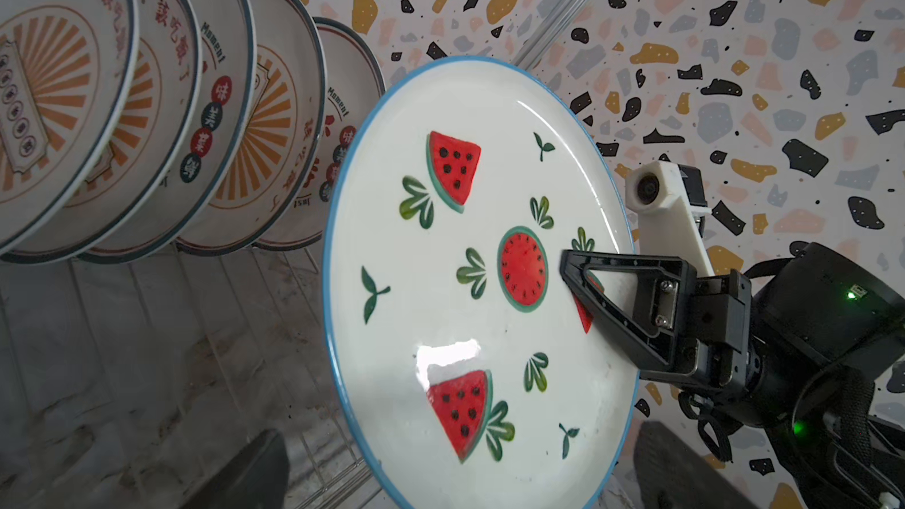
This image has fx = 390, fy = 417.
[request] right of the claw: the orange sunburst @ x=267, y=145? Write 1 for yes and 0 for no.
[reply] 0
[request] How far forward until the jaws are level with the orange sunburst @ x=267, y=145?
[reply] Still 224 millimeters.
